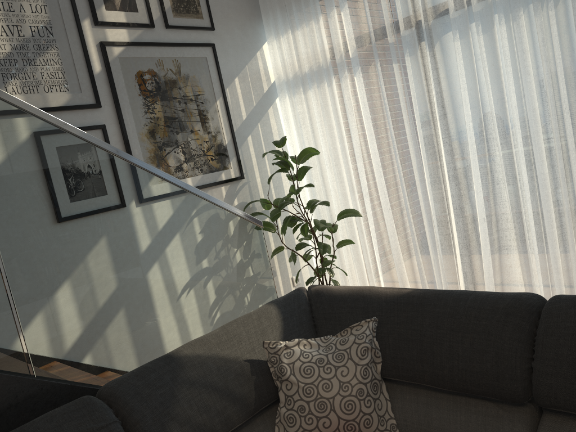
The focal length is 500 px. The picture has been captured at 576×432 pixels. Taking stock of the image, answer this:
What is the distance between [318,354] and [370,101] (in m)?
2.18

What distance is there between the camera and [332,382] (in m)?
1.57

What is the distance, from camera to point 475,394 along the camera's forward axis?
1.44 metres

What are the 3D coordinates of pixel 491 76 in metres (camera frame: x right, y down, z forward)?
(1.13, -0.78, 2.78)

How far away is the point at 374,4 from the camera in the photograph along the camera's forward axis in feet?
10.7

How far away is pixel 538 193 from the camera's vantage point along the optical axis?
288 cm

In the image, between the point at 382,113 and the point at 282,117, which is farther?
the point at 282,117

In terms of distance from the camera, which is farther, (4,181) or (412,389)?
(412,389)

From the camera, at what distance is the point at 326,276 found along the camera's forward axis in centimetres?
399

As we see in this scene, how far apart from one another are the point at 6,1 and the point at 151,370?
7.19 feet

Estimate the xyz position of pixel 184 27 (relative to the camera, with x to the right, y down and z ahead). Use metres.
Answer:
(-0.70, -1.28, 3.40)

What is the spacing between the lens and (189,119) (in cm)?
338

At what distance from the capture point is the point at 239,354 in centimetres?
169

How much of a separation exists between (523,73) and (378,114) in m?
0.98

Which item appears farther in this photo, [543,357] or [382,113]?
[382,113]

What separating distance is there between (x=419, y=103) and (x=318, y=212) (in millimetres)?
1152

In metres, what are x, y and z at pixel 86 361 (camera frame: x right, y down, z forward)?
(-0.66, 0.48, 1.65)

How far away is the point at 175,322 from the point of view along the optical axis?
1.89 m

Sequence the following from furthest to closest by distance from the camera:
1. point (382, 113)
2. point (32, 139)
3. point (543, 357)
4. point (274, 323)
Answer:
point (382, 113) > point (274, 323) > point (32, 139) > point (543, 357)

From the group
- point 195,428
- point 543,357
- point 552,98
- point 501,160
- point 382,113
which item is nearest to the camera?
point 543,357

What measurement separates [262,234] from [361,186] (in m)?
1.50

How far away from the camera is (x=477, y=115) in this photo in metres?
2.92

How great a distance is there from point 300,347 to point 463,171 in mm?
1912
